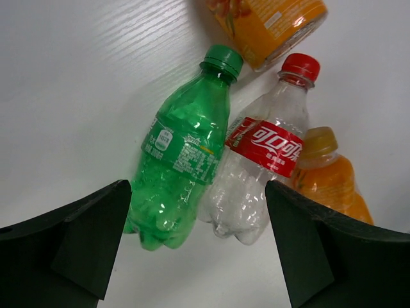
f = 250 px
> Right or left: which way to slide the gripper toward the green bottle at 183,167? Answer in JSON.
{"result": "left"}
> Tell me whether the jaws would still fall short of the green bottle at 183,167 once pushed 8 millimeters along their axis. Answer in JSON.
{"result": true}
